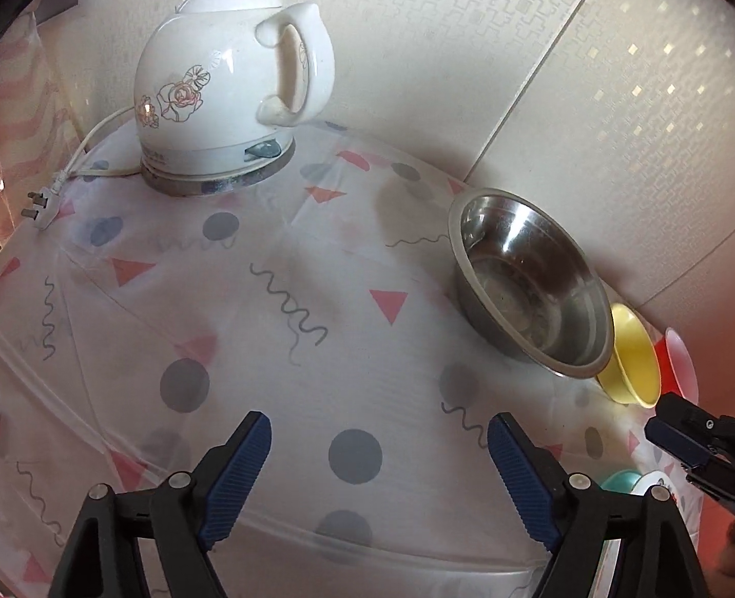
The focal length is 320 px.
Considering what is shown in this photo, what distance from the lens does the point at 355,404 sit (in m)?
0.174

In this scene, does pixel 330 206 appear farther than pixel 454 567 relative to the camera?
Yes

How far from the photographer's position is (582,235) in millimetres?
347

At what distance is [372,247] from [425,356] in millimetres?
92

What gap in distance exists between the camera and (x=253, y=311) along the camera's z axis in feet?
0.610

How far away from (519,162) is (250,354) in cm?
33.3

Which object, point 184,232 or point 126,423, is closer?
point 126,423

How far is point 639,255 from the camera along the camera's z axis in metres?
0.331

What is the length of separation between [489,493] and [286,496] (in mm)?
127

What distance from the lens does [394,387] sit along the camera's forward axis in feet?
0.612

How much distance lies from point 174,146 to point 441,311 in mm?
238

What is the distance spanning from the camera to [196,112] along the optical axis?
6.53 inches

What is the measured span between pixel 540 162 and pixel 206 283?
0.350m

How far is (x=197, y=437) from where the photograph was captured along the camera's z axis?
138 millimetres

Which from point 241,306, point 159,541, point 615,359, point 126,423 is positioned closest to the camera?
point 159,541

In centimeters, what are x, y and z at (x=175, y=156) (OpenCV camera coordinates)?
(-14.7, -11.3, 19.3)

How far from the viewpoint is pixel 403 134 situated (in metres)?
0.320

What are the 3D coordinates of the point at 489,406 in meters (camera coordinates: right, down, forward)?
(0.084, 0.073, 0.197)

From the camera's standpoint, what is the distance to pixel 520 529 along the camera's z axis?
0.152 meters

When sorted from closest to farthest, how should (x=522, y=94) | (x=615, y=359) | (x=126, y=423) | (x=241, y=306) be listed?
(x=126, y=423)
(x=241, y=306)
(x=615, y=359)
(x=522, y=94)

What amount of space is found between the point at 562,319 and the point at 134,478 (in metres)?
0.346

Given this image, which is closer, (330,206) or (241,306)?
(241,306)

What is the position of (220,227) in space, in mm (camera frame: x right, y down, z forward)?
(-108, -54, 211)
